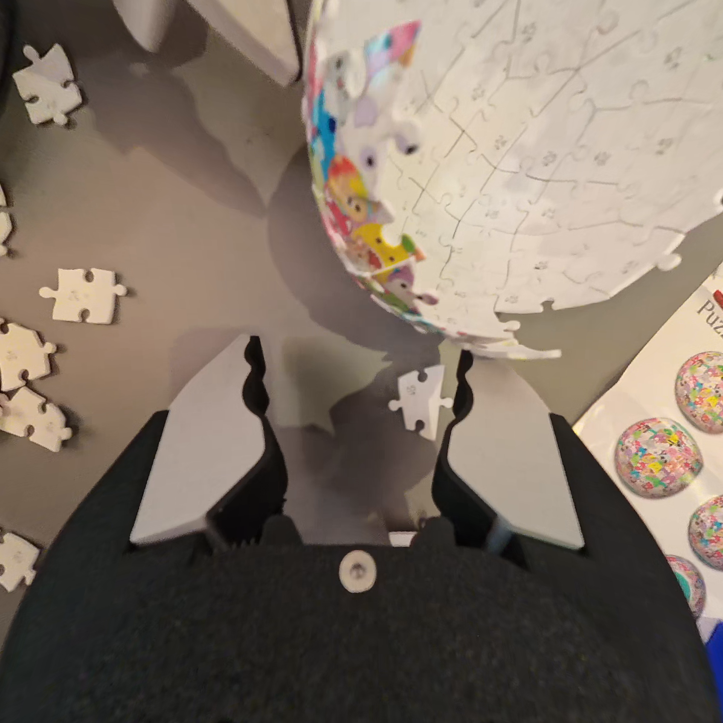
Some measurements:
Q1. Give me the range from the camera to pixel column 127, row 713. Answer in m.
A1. About 0.036 metres from the camera.

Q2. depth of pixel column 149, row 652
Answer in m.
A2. Maybe 0.041 metres.

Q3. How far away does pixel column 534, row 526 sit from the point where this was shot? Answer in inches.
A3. Maybe 2.3 inches.

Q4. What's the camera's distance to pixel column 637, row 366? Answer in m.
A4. The camera is 0.167 metres from pixel column 637, row 366.

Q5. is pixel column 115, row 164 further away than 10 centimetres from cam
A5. yes

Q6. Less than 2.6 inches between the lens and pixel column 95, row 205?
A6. no

